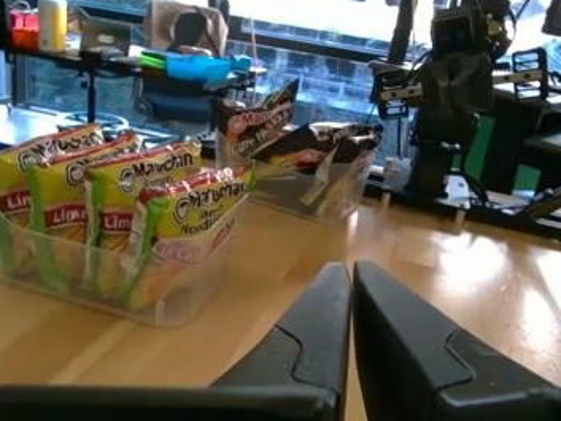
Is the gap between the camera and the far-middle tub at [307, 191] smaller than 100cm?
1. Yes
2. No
1
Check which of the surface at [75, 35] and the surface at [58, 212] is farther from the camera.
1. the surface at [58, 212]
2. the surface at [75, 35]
2
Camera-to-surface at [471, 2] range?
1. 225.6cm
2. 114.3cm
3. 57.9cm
3
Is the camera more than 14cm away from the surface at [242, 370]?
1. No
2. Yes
1
